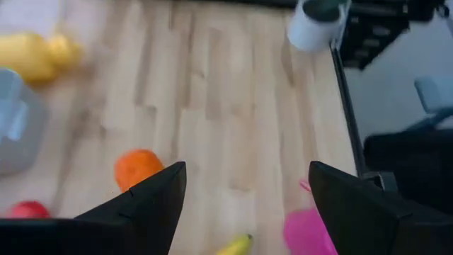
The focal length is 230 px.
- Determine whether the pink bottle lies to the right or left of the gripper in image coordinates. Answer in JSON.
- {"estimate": "right"}
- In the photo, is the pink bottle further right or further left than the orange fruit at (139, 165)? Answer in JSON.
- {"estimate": "right"}
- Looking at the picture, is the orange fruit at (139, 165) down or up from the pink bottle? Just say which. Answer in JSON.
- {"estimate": "up"}
